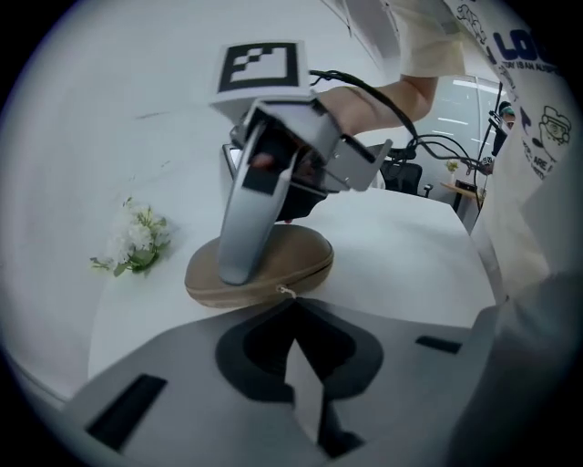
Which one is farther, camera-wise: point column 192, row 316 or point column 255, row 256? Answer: point column 192, row 316
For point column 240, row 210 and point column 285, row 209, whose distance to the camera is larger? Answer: point column 285, row 209
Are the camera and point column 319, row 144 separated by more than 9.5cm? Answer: no
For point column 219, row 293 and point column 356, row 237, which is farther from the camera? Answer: point column 356, row 237
